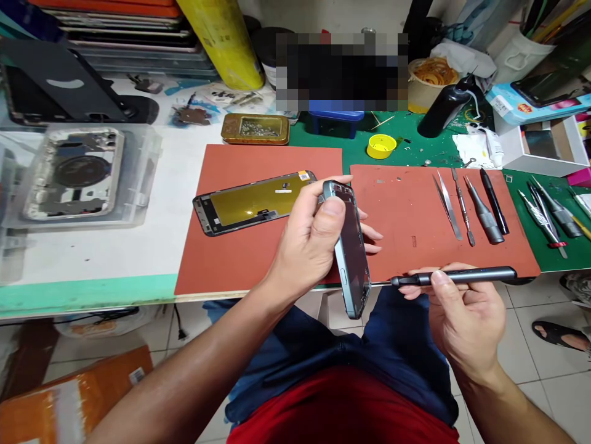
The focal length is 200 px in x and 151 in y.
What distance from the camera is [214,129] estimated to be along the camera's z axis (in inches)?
13.15

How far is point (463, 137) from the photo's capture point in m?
0.266

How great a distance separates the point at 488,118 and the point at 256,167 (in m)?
0.426

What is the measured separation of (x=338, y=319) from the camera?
38.54 inches

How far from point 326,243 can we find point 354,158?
0.212 metres

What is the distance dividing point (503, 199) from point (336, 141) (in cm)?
28.9

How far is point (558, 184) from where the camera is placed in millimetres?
219

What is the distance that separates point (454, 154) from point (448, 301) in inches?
11.69

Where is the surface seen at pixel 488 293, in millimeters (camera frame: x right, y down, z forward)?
(191, 97, 151)

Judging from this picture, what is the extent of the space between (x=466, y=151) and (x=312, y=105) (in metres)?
0.256

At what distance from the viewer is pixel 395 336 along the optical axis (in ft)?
1.204

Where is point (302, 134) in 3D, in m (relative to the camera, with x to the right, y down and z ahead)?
(0.013, -0.179, 0.315)

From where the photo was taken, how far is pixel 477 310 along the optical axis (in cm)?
15.0

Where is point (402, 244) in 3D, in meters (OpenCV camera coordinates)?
(0.137, 0.040, 0.227)

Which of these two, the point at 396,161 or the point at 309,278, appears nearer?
the point at 309,278

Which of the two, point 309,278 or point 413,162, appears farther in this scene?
point 413,162

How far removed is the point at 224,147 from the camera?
318mm

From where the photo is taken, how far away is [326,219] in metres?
0.138

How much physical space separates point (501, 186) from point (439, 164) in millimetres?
112

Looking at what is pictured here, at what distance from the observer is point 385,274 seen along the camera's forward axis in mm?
221
